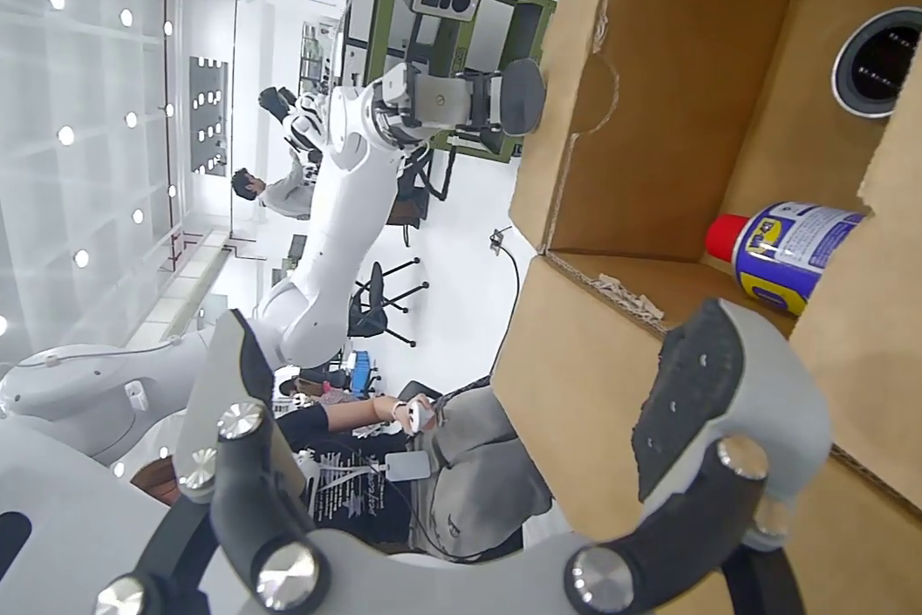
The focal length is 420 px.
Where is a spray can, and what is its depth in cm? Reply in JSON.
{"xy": [780, 250], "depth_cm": 23.1}
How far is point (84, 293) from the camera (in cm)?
462.7
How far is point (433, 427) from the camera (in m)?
1.108
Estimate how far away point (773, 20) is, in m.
0.283
